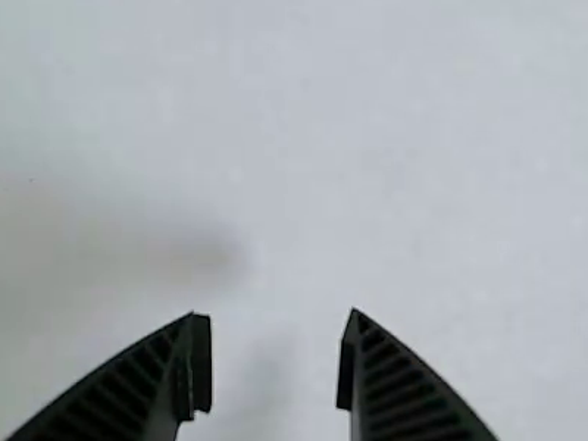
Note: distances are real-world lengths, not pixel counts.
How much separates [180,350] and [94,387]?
0.020 metres

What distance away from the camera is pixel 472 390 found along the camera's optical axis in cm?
16.1

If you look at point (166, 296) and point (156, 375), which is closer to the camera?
point (156, 375)

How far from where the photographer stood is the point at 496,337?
0.156 m

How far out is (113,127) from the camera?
0.132 metres

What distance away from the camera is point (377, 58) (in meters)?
0.131

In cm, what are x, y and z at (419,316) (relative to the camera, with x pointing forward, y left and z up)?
(15.2, -2.8, -2.1)

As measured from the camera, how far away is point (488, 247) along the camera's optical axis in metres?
0.148

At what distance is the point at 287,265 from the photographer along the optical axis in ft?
0.479

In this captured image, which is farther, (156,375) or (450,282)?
(450,282)

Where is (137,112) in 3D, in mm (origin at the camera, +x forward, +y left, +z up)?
(131, 31, 22)

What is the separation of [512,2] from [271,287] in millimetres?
73

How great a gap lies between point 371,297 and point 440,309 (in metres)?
0.016

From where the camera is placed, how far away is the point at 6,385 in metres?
0.152

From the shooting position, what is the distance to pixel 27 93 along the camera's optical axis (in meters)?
0.128

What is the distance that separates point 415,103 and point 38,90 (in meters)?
0.074

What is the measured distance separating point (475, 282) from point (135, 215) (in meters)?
0.075

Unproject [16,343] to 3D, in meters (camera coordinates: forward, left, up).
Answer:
(0.148, 0.063, -0.028)

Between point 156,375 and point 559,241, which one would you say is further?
point 559,241

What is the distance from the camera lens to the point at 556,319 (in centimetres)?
15.6

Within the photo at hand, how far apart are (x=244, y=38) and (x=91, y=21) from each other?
2.9cm
